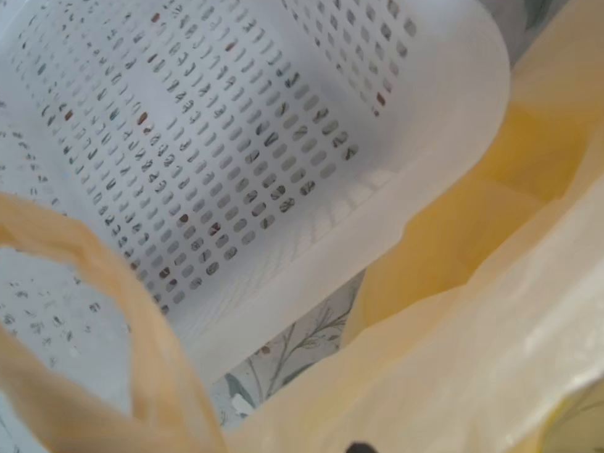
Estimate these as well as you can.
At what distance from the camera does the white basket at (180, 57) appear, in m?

That's 0.278 metres.

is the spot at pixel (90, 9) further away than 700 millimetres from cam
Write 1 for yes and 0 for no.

0

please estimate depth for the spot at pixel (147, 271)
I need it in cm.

I'd estimate 27.9 centimetres.

